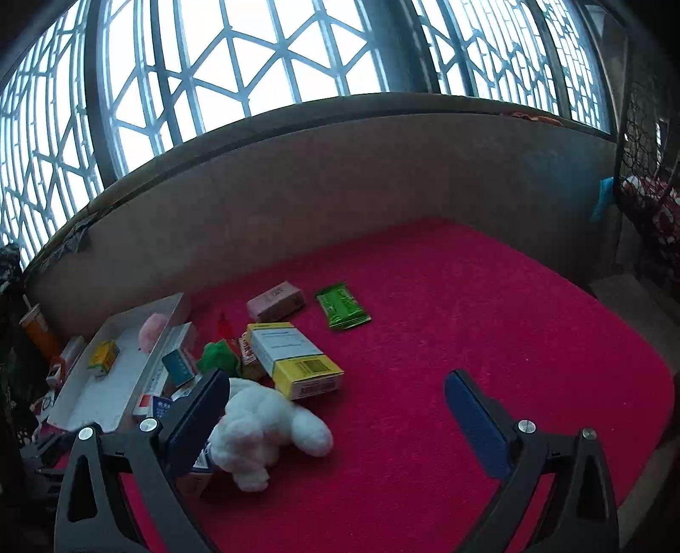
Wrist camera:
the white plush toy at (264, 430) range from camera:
16.8 centimetres
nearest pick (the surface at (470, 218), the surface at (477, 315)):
the surface at (477, 315)
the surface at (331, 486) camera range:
15.9 centimetres
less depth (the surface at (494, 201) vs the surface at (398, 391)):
the surface at (398, 391)
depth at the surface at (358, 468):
16.8 centimetres
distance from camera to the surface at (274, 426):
17.5 centimetres
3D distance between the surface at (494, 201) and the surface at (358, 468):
69.7 centimetres
